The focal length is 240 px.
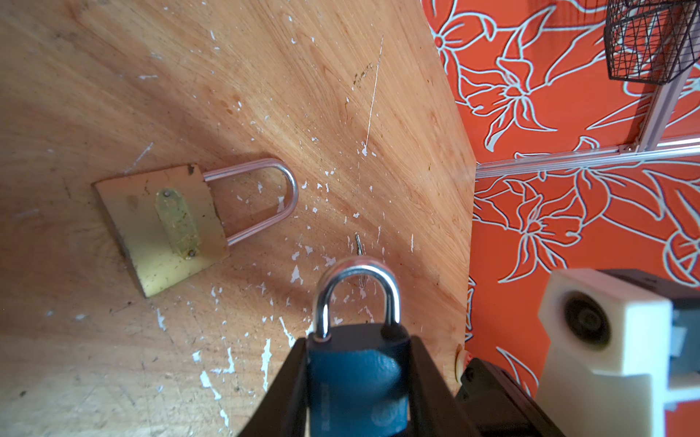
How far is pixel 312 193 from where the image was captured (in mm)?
232

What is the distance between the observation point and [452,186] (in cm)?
59.3

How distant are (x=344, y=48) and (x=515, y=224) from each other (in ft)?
2.347

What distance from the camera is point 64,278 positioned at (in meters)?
0.110

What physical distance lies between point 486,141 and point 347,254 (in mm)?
690

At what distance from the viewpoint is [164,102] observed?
142mm

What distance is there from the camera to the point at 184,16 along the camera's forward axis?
15.2cm

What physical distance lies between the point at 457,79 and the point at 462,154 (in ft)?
0.588

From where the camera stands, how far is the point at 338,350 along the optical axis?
0.263 feet

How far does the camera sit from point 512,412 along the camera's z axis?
0.394 feet

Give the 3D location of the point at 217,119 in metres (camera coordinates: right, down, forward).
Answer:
(-0.094, -0.057, 0.165)

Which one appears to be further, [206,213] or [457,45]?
[457,45]

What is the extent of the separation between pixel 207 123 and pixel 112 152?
5.1cm

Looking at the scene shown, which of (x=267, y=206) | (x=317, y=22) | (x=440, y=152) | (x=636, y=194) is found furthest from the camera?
(x=636, y=194)

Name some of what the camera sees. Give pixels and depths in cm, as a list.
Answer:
- blue padlock (356, 377): 8.0 cm
- shackle (356, 272): 8.7 cm

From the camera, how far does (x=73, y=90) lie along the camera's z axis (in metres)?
0.115

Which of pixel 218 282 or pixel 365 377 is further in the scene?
pixel 218 282

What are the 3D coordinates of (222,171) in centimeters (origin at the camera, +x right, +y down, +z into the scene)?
(-8.5, -2.3, 15.7)
